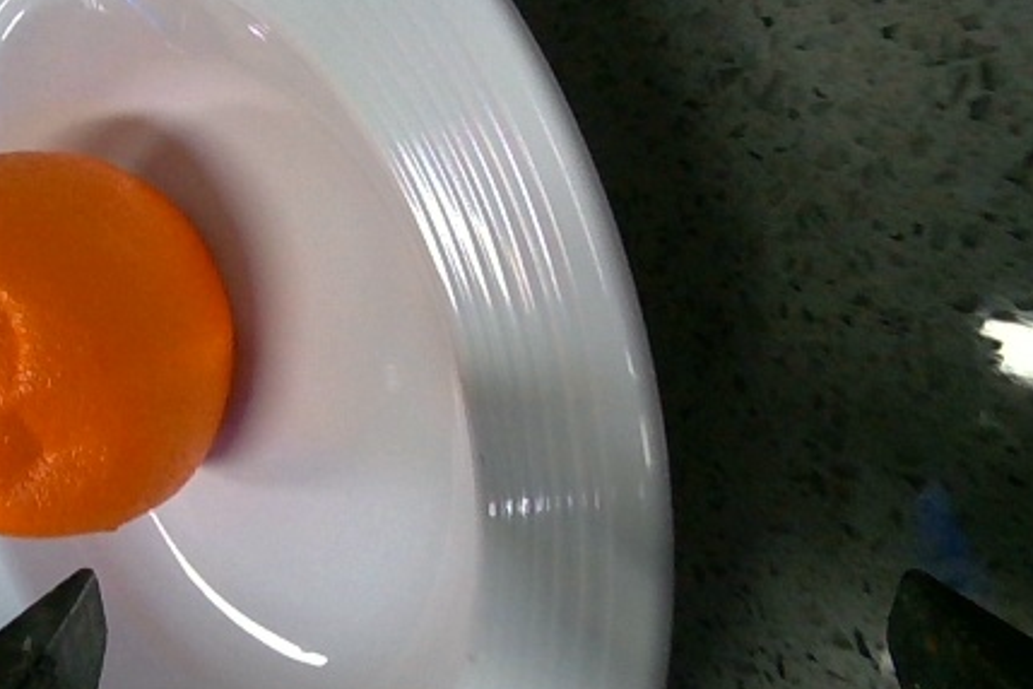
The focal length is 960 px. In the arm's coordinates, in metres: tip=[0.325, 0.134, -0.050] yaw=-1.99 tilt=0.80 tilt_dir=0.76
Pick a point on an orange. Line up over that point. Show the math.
Orange: at (46, 316)
Where the gripper would land: (573, 547)
Gap right in the image ≈ -0.088 m
Gap up in the image ≈ 0.018 m
Image right, in the arm's axes = (cos(yaw), sin(yaw)) = (cos(-1.99), sin(-1.99)) = (-0.407, -0.913)
Image up, in the arm's axes = (-sin(yaw), cos(yaw)) = (0.913, -0.407)
Move = gap right · image right + gap up · image up = -0.088 · (-0.407, -0.913) + 0.018 · (0.913, -0.407) = (0.052, 0.073) m
Goal = tip + move = (0.325, 0.134) + (0.052, 0.073) = (0.377, 0.207) m
Length of the move = √(0.052² + 0.073²) = 0.090 m
Already lined up (within 0.02 m)? 0.090 ≥ 0.02, so no
